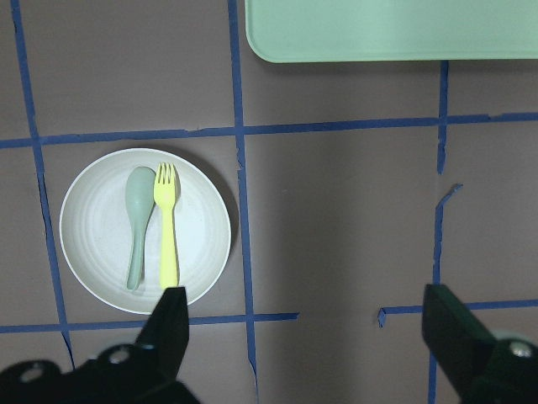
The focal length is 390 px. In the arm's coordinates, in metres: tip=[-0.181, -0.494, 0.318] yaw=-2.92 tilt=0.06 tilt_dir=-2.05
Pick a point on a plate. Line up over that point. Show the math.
Plate: at (94, 220)
Where the gripper would land: (281, 189)
Offset right in the picture: about -0.229 m
Offset up in the picture: about -0.033 m
Picture right, in the arm's axes = (cos(yaw), sin(yaw)) = (cos(-2.92), sin(-2.92)) = (-0.976, -0.220)
Picture up, in the arm's axes = (-sin(yaw), cos(yaw)) = (0.220, -0.976)
Move = offset right * picture right + offset up * picture up = -0.229 * (-0.976, -0.220) + (-0.033) * (0.220, -0.976) = (0.216, 0.083) m
New position = tip + move = (-0.181, -0.494) + (0.216, 0.083) = (0.035, -0.411) m
Length of the move = sqrt(0.216^2 + 0.083^2) = 0.231 m
Lined up already (within 0.02 m)? 0.231 >= 0.02, so no
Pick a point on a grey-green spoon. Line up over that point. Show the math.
Grey-green spoon: at (139, 189)
Where the gripper would land: (281, 189)
Offset right in the picture: about -0.168 m
Offset up in the picture: about 0.005 m
Picture right, in the arm's axes = (cos(yaw), sin(yaw)) = (cos(-2.92), sin(-2.92)) = (-0.976, -0.220)
Picture up, in the arm's axes = (-sin(yaw), cos(yaw)) = (0.220, -0.976)
Move = offset right * picture right + offset up * picture up = -0.168 * (-0.976, -0.220) + 0.005 * (0.220, -0.976) = (0.165, 0.032) m
New position = tip + move = (-0.181, -0.494) + (0.165, 0.032) = (-0.016, -0.462) m
Length of the move = sqrt(0.165^2 + 0.032^2) = 0.168 m
Lined up already (within 0.02 m)? 0.168 >= 0.02, so no
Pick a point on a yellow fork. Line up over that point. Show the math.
Yellow fork: at (165, 191)
Where the gripper would land: (281, 189)
Offset right in the picture: about -0.137 m
Offset up in the picture: about 0.002 m
Picture right, in the arm's axes = (cos(yaw), sin(yaw)) = (cos(-2.92), sin(-2.92)) = (-0.976, -0.220)
Picture up, in the arm's axes = (-sin(yaw), cos(yaw)) = (0.220, -0.976)
Move = offset right * picture right + offset up * picture up = -0.137 * (-0.976, -0.220) + 0.002 * (0.220, -0.976) = (0.134, 0.028) m
New position = tip + move = (-0.181, -0.494) + (0.134, 0.028) = (-0.047, -0.466) m
Length of the move = sqrt(0.134^2 + 0.028^2) = 0.137 m
Lined up already (within 0.02 m)? 0.137 >= 0.02, so no
